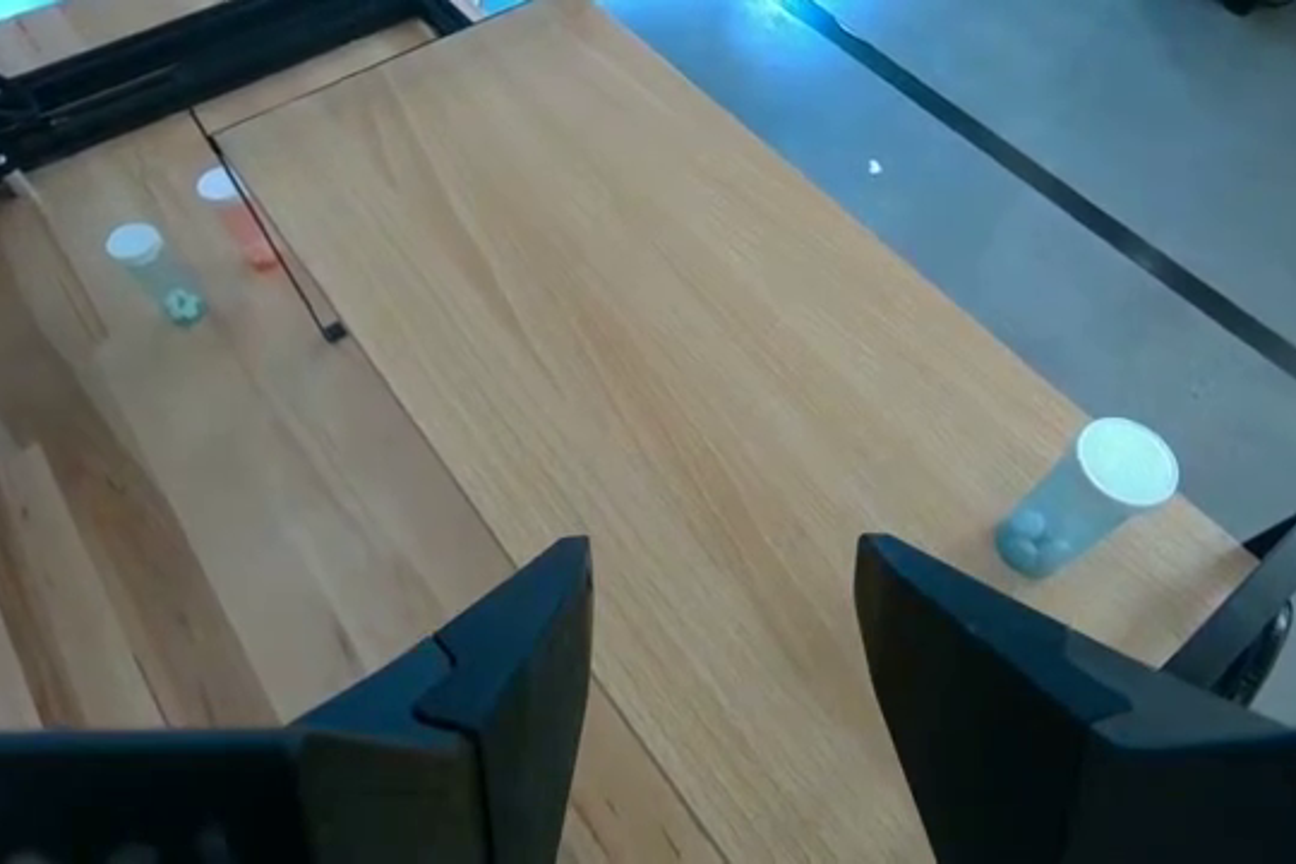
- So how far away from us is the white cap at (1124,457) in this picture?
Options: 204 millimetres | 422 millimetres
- 204 millimetres
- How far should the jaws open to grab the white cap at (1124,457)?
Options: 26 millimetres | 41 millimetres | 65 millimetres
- 26 millimetres
